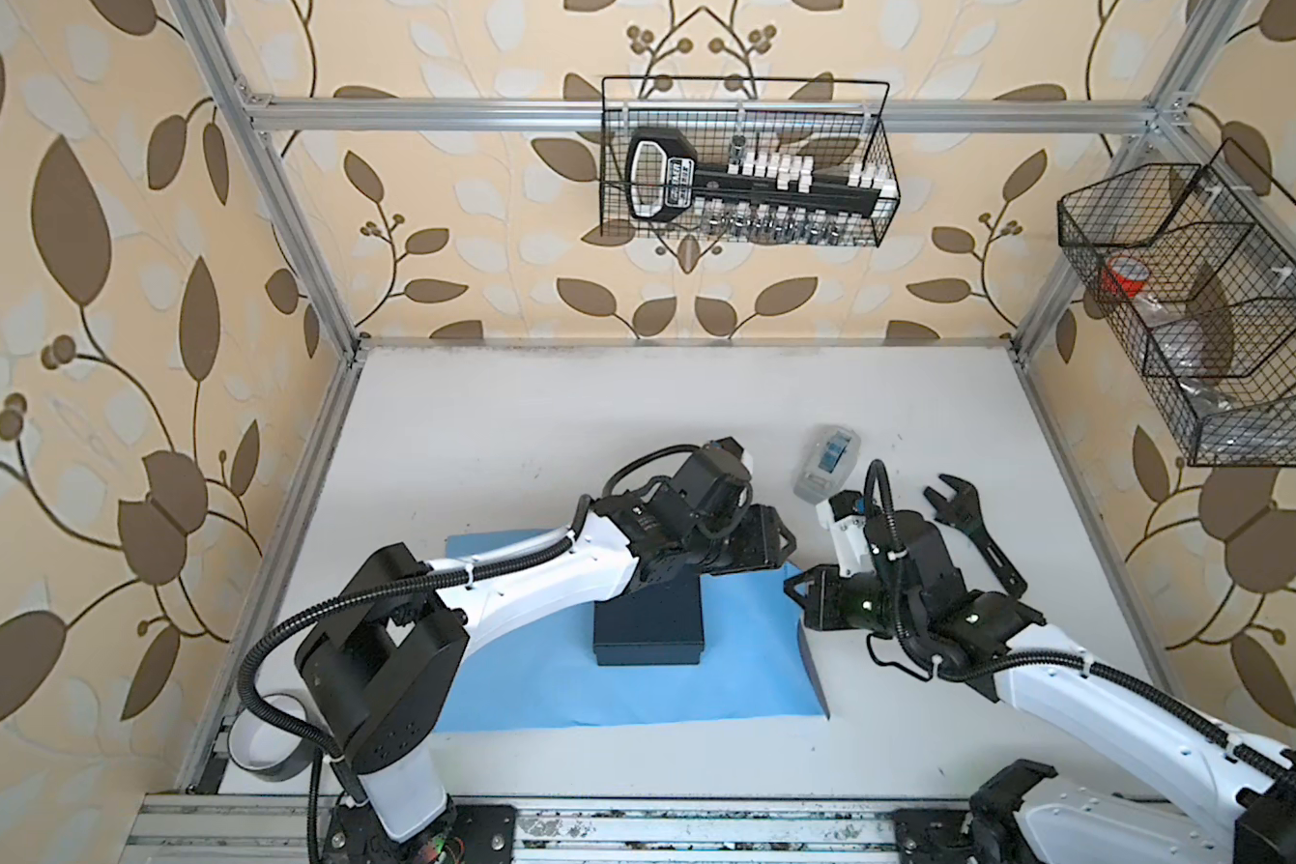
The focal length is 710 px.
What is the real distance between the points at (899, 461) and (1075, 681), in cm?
57.6
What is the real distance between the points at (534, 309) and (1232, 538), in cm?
100.7
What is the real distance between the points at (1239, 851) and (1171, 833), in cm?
11.1
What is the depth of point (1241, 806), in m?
0.427
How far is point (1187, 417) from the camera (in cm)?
65.2
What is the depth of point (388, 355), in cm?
122.6
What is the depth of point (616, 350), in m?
1.225
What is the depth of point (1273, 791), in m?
0.428
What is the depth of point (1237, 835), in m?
0.417
